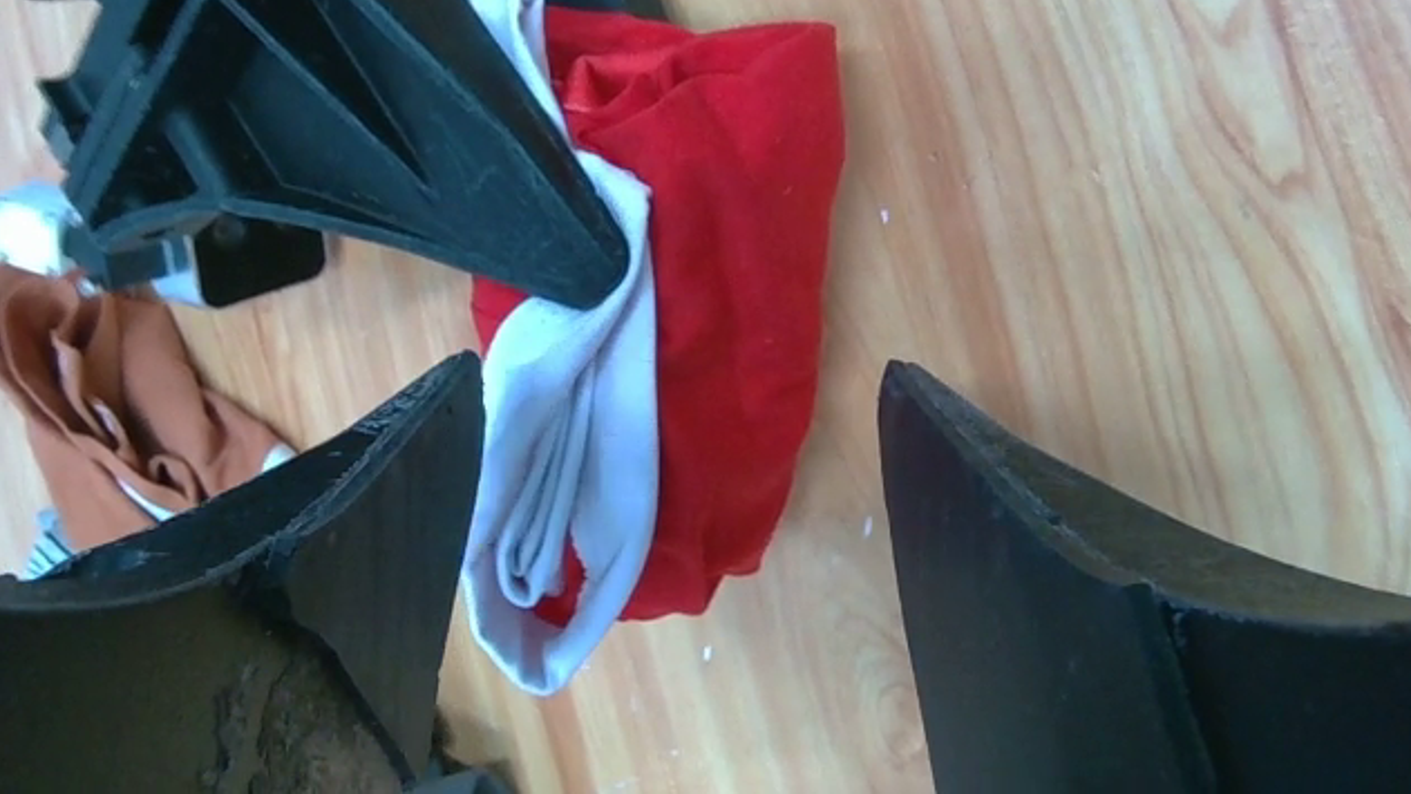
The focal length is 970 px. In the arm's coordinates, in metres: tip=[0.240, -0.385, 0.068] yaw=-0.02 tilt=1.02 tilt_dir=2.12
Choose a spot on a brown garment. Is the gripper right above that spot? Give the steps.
Brown garment: pixel (86, 356)
Where the gripper would land: (741, 366)
Error right in the picture ~ -0.272 m
Error up in the picture ~ -0.033 m
Picture right, in the arm's axes = (cos(yaw), sin(yaw)) = (cos(-0.02), sin(-0.02)) = (1.000, -0.020)
Picture up, in the arm's axes = (-sin(yaw), cos(yaw)) = (0.020, 1.000)
Move = error right * picture right + error up * picture up = -0.272 * (1.000, -0.020) + (-0.033) * (0.020, 1.000) = (-0.273, -0.028) m
New position = tip + move = (0.240, -0.385) + (-0.273, -0.028) = (-0.033, -0.413) m
Distance to move = sqrt((-0.273)**2 + (-0.028)**2) = 0.274 m
Lined up (within 0.02 m)? 0.274 >= 0.02, so no
